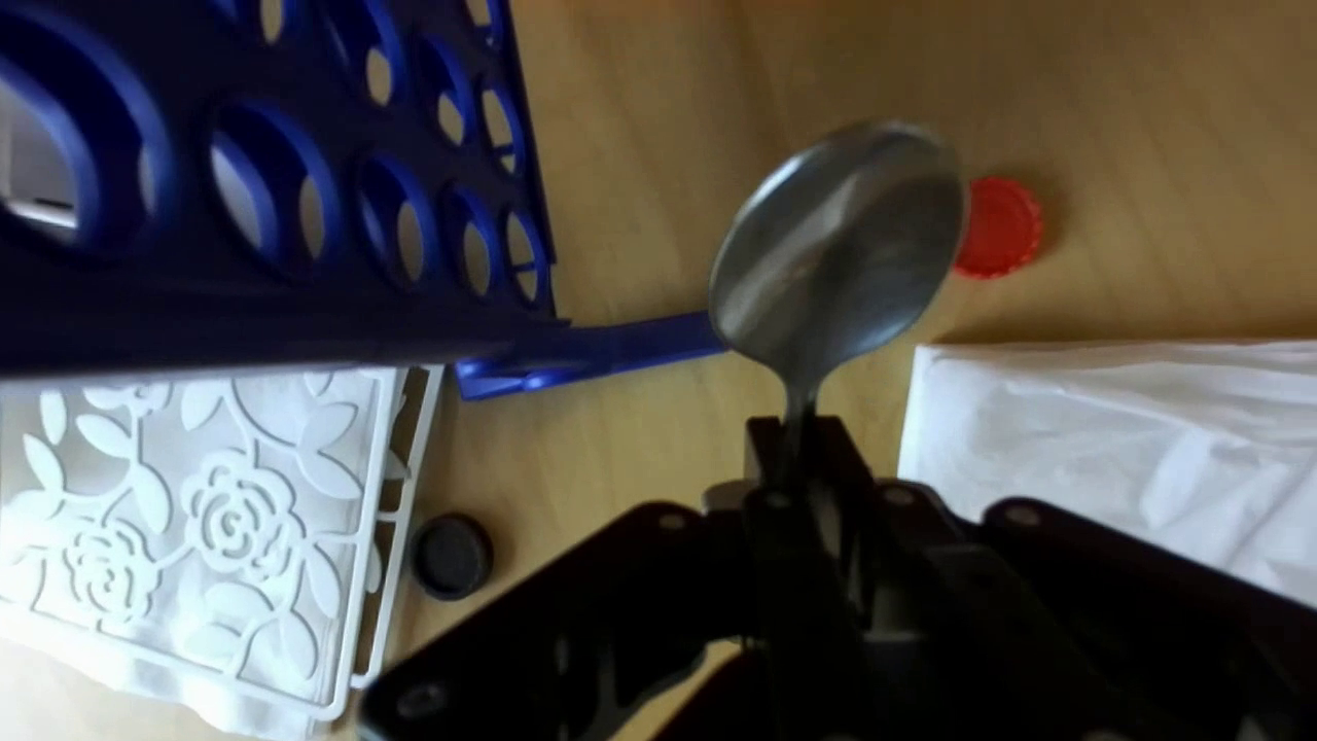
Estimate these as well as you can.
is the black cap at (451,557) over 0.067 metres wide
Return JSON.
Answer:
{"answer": false}
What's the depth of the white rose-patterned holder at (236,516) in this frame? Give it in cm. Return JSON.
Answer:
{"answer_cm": 26.4}
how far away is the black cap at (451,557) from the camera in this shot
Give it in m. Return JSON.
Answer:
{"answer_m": 0.281}
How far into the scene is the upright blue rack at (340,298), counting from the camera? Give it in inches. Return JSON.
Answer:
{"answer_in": 4.7}
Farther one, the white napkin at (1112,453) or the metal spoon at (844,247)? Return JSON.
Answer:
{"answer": "white napkin"}
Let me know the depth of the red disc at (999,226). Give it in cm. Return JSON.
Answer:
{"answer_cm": 24.2}
